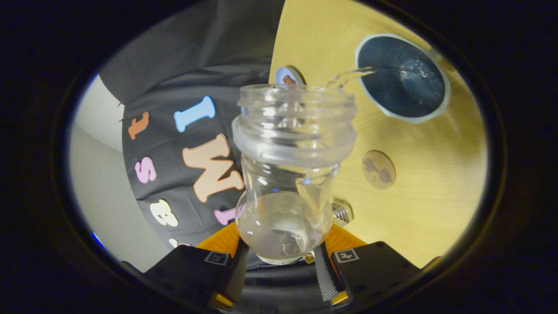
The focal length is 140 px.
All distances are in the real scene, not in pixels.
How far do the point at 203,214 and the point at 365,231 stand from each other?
0.84 meters

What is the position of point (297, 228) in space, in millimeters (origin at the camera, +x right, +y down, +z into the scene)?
(10, 50, 85)

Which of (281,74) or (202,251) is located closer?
(202,251)

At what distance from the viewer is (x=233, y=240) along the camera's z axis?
9.3 cm

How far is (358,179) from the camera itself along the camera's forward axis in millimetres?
304

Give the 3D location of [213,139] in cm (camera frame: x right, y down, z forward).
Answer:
(-38.3, -14.6, 72.4)

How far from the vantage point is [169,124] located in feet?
2.25

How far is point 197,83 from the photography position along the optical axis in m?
0.67

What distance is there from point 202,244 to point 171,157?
35.02 inches

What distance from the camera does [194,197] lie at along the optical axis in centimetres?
71.4

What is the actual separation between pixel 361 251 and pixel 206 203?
853 millimetres

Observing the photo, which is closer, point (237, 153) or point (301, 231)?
point (301, 231)

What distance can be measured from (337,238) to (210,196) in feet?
2.61

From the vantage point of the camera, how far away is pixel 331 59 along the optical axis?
0.20 metres

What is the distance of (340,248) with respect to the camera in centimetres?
7.9

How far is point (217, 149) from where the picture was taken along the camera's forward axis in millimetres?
726

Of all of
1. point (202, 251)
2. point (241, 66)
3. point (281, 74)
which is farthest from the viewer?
point (241, 66)

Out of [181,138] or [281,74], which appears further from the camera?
[181,138]

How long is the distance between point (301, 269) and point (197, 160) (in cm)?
100.4

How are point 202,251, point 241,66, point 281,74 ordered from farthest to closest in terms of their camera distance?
point 241,66 > point 281,74 > point 202,251

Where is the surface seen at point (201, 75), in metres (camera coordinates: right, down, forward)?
(-0.540, -0.664, 0.655)

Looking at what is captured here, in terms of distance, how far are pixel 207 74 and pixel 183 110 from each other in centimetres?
31.3

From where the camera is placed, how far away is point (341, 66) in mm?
192
